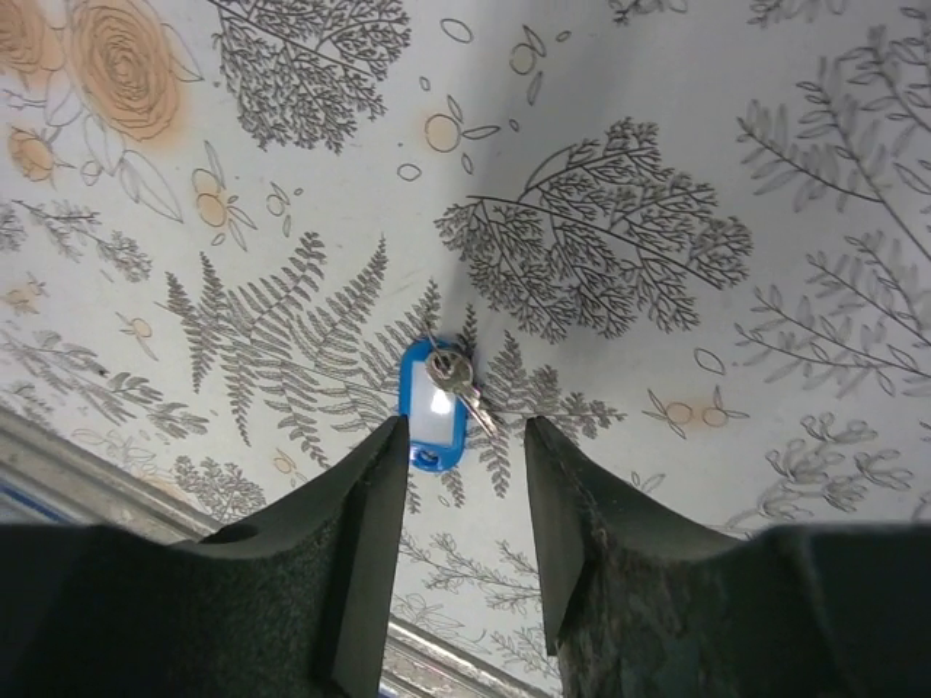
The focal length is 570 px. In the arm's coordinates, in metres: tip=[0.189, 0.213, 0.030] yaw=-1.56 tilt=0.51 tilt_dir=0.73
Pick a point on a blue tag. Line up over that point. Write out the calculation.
Blue tag: pixel (434, 413)
Going straight down, the gripper lands at: (496, 382)
Gap right in the image ≈ -0.020 m
Gap up in the image ≈ -0.014 m
Image right, in the arm's axes = (cos(yaw), sin(yaw)) = (cos(-1.56), sin(-1.56)) = (0.011, -1.000)
Image up, in the arm's axes = (-sin(yaw), cos(yaw)) = (1.000, 0.011)
Move = gap right · image right + gap up · image up = -0.020 · (0.011, -1.000) + (-0.014) · (1.000, 0.011) = (-0.014, 0.020) m
Target = tip + move = (0.189, 0.213) + (-0.014, 0.020) = (0.175, 0.233) m
Distance to move = √((-0.014)² + 0.020²) = 0.024 m
Lined up already (within 0.02 m)? 0.024 ≥ 0.02, so no
